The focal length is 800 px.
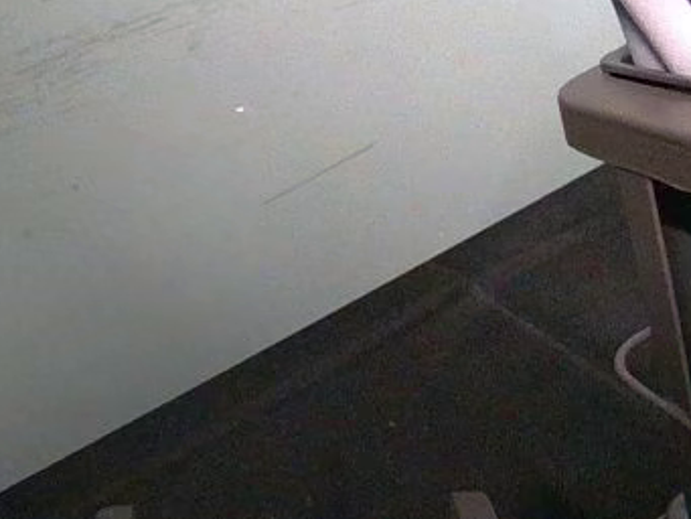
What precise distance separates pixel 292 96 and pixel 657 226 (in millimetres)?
557

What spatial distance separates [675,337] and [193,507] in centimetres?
23.2

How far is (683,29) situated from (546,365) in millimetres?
212

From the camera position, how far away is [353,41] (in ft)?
2.351

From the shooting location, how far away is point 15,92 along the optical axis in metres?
0.609

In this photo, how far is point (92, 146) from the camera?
2.133 ft

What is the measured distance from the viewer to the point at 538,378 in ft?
1.172

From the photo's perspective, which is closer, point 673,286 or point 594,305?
point 673,286

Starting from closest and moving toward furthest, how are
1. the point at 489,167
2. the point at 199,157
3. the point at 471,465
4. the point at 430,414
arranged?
the point at 471,465
the point at 430,414
the point at 199,157
the point at 489,167

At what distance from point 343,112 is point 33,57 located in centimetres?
27.9

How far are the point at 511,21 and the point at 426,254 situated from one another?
244mm

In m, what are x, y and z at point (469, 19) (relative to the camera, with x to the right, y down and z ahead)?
(0.116, -0.227, 0.758)

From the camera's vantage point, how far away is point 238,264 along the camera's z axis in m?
0.746

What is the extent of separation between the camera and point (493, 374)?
14.44 inches

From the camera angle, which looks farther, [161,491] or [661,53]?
[161,491]

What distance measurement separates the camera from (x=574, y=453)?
32.0 cm

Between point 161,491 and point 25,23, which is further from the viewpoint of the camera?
point 25,23

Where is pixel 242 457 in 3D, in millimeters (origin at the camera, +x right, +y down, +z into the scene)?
(-49, 91, 373)

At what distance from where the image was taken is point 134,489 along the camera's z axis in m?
0.376

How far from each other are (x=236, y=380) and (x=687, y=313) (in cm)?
26.9

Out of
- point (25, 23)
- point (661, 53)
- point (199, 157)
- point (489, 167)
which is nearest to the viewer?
point (661, 53)

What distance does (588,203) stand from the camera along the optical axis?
0.455 metres

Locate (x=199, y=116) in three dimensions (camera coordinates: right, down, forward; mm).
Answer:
(-127, -124, 681)
